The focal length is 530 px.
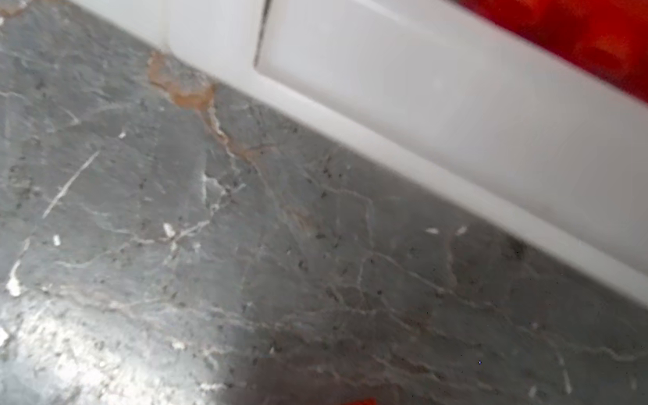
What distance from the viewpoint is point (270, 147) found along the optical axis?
11.6 centimetres

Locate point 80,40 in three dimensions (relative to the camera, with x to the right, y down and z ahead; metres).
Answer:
(-0.055, -0.034, 0.117)

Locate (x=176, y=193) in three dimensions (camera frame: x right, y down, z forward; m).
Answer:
(-0.034, -0.002, 0.118)

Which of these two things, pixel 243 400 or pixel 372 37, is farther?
pixel 243 400

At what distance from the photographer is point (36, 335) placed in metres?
0.121

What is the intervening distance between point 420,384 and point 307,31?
0.078 metres

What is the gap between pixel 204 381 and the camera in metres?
0.120

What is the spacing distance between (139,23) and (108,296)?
6.3cm

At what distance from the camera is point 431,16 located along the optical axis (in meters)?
0.069

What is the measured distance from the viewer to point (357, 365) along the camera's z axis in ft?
0.386

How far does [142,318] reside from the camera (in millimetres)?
119

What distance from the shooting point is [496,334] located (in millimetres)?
115

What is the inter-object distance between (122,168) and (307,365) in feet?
0.194

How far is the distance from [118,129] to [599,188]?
0.096 meters

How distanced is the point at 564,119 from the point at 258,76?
0.044 meters

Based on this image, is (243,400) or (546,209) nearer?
(546,209)

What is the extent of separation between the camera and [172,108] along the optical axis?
11.7cm

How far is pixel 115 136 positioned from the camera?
0.117m

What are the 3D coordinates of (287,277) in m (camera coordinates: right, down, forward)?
(-0.009, 0.016, 0.117)

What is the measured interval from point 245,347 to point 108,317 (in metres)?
0.032
